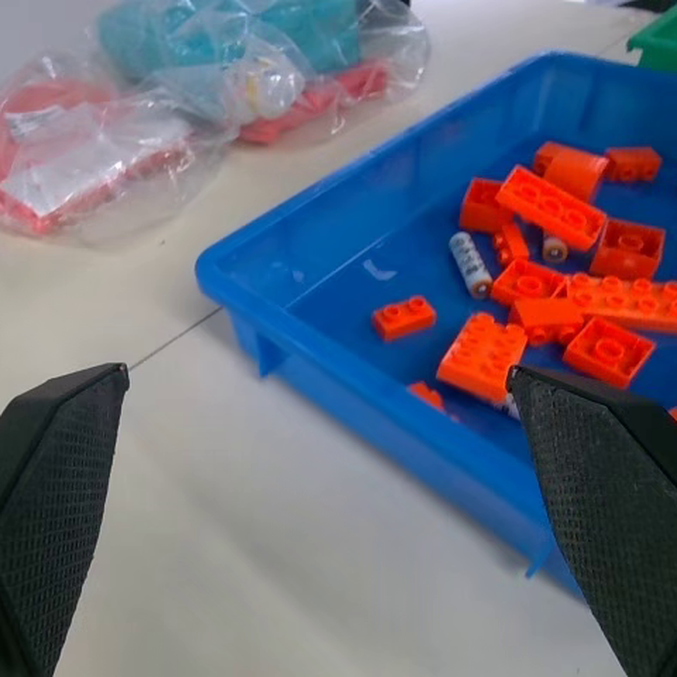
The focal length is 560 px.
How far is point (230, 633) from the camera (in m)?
0.197
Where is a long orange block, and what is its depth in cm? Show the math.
Position in the image: (567, 217)
Opposite edges: (504, 182), (597, 235)
Size in the image = √((597 - 504)² + (235 - 182)²) = 107 px
True size ≈ 5.9 cm
Depth = focal length · true size / size in the image = 560 · 5.9 / 107 = 30.9 cm
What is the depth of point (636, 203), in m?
0.350
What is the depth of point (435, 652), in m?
0.188
